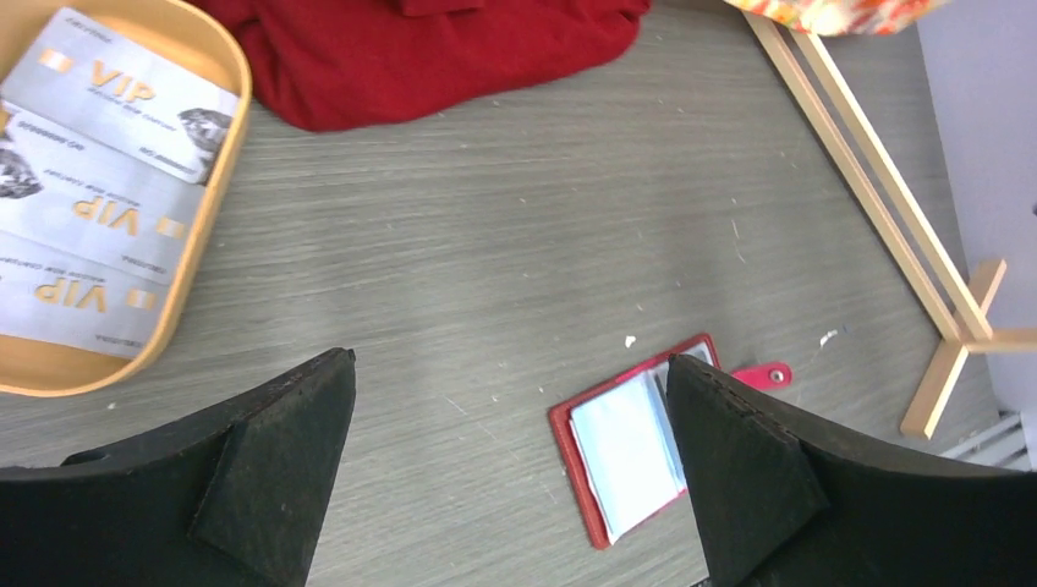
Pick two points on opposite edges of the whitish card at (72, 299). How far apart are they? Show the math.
True size: about 3.9 cm
Edges: (59, 342), (84, 261)
Size in the image = sqrt((84 - 59)^2 + (342 - 261)^2) = 85 px
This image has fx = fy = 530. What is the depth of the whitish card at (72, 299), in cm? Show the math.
Depth = focal length * true size / size in the image = 530 * 3.9 / 85 = 24.3 cm
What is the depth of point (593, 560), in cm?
36.2
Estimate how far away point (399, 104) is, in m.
0.320
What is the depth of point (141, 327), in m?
0.252
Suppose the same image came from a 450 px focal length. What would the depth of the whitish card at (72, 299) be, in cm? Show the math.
Depth = focal length * true size / size in the image = 450 * 3.9 / 85 = 20.6 cm
